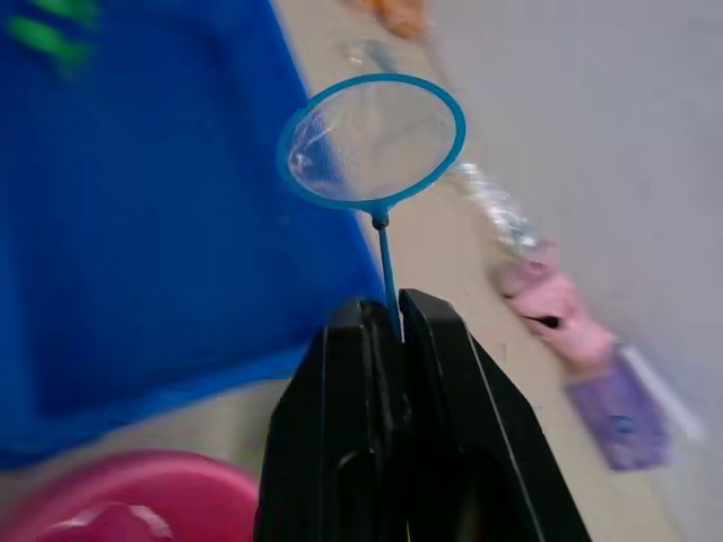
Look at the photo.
When the spot at (x=499, y=332) and the spot at (x=339, y=88) are compared by distance to the camera, the closer is the spot at (x=339, y=88).
The spot at (x=116, y=483) sits 0.152 metres from the camera.
The range from the camera to the spot at (x=493, y=267) is 0.490 metres.
distance from the spot at (x=334, y=186) to the spot at (x=469, y=185) is roughly 0.400 metres
Checking the spot at (x=275, y=28) against the spot at (x=469, y=185), the one with less depth is the spot at (x=275, y=28).
The distance between the lens and the spot at (x=334, y=186) is 0.167 metres.
